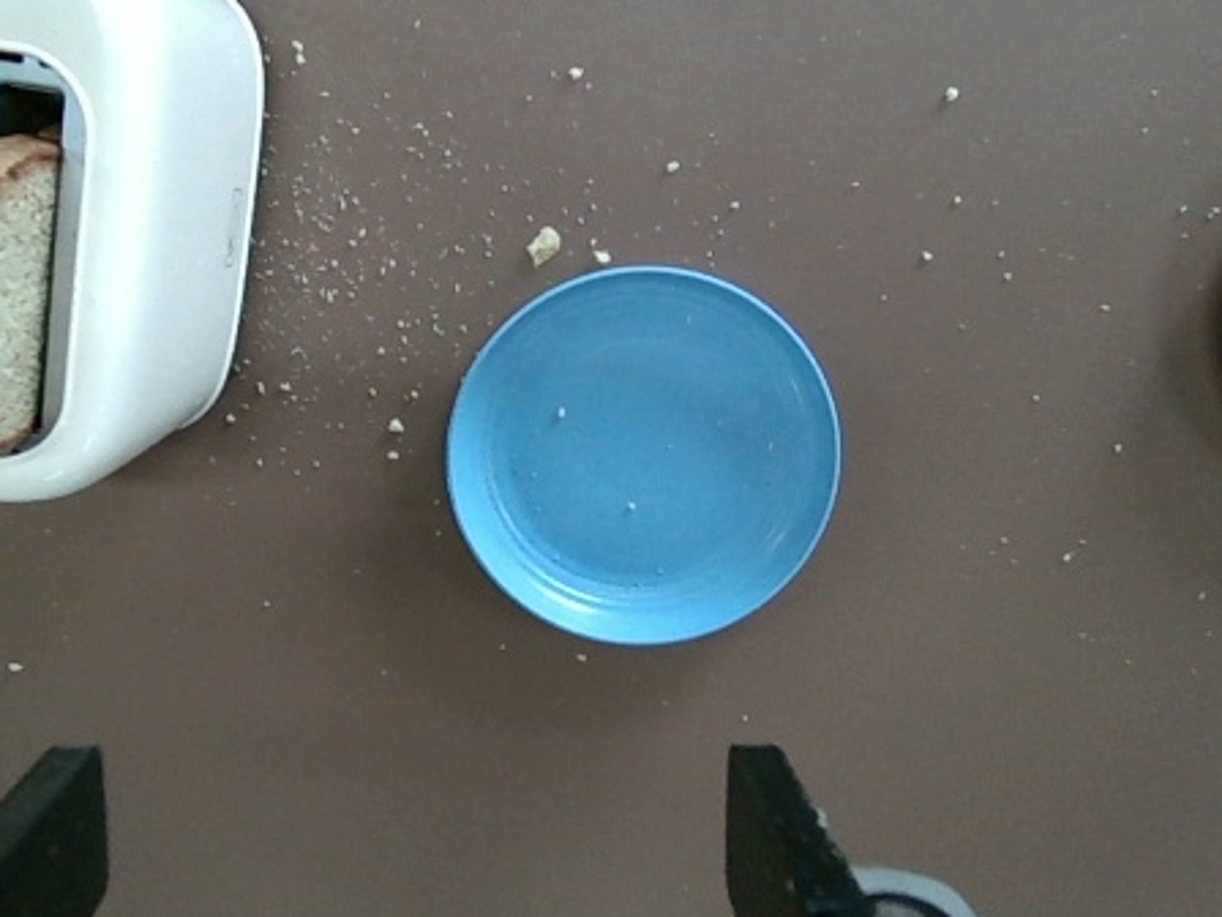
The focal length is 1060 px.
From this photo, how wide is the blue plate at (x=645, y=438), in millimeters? about 197 millimeters
